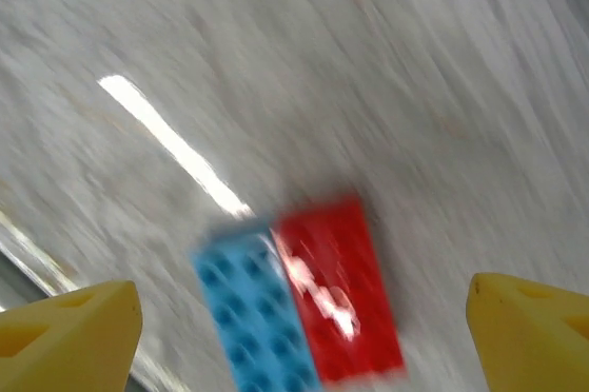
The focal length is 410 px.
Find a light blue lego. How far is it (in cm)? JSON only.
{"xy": [256, 313], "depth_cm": 14.8}
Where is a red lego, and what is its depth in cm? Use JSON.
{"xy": [341, 291], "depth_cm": 14.2}
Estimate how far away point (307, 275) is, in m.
0.142
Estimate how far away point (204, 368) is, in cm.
17.5
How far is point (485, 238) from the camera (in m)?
0.153
